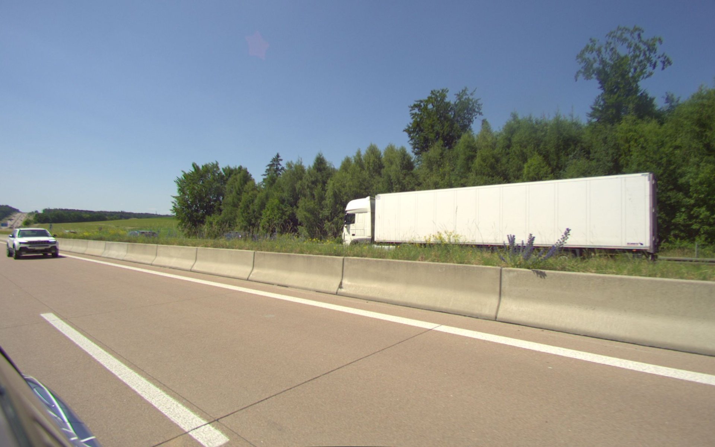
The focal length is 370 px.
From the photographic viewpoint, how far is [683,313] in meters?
4.48

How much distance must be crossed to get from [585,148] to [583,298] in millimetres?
39080

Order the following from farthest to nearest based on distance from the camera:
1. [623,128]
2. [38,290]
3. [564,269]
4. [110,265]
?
[623,128], [110,265], [38,290], [564,269]

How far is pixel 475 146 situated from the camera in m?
42.5

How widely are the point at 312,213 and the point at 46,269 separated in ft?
124

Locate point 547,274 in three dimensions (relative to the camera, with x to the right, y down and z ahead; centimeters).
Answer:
(293, 75, 554)

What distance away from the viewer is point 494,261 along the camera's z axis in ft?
21.0

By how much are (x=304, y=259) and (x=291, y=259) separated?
0.48 metres

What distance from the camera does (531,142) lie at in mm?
37509

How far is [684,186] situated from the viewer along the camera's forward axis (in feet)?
44.3

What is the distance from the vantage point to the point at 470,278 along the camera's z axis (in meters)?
6.31

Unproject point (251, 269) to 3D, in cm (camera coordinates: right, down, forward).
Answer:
(-284, 130, 1053)

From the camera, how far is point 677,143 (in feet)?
90.6

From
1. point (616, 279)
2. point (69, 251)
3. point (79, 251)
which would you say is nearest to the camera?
point (616, 279)

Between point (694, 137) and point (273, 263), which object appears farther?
point (694, 137)

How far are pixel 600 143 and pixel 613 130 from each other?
1495 mm

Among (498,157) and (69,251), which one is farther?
(498,157)

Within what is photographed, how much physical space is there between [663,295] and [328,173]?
54.8 meters

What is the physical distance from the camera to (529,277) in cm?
572

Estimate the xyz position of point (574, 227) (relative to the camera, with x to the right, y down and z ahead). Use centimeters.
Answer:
(347, 8, 578)

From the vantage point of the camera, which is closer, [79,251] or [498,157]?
[79,251]

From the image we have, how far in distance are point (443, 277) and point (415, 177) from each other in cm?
4136

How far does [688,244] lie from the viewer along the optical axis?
1335 cm
